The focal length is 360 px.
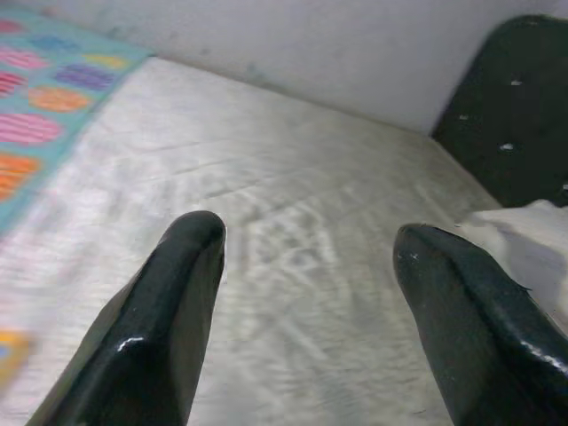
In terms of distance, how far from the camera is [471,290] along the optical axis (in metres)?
0.068

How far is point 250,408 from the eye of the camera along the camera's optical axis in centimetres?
41.9

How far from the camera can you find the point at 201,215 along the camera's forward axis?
0.098 m

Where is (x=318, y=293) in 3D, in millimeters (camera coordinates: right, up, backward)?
(49, -136, -608)

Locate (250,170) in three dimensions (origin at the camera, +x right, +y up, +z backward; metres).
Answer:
(-0.092, 0.099, -0.864)

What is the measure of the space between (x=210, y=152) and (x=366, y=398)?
2.060ft

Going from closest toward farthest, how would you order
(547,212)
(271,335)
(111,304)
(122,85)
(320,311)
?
(111,304) < (271,335) < (320,311) < (547,212) < (122,85)

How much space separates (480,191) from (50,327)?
1.292 metres

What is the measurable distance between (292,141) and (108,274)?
707 mm

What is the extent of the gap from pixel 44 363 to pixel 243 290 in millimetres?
261

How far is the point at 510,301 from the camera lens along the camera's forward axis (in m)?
0.064

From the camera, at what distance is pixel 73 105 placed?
840mm

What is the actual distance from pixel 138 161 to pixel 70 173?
0.432ft

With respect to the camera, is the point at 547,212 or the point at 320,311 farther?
the point at 547,212

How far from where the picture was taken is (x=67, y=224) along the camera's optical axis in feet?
1.811

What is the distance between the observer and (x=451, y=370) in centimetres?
7.4

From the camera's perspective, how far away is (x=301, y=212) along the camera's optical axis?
0.788 metres

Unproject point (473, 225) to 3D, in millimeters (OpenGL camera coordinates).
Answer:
(481, -36, -945)

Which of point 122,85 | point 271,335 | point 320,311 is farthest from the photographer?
point 122,85

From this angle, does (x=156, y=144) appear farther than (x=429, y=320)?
Yes

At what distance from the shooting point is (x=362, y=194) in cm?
95.2

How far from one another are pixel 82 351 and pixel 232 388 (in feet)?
1.369
